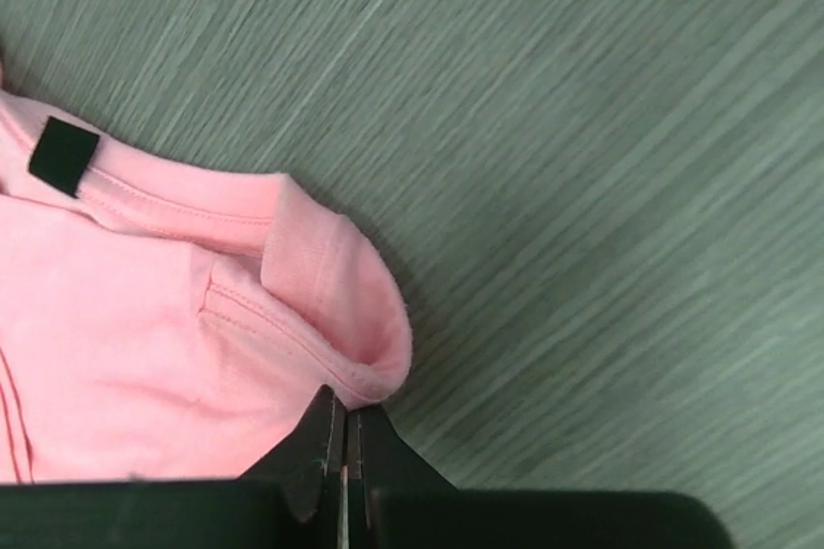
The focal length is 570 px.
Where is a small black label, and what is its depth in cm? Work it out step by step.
Position in the image: (62, 154)
Endpoints: (50, 184), (76, 125)
Span in the image = sqrt((76 - 50)**2 + (184 - 125)**2) = 64 px
True span ~ 2.1 cm
Distance from the camera = focal length * true span / span in the image = 570 * 2.1 / 64 = 18.7 cm
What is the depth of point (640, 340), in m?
0.13
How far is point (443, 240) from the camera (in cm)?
14.3
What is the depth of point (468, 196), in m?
0.14
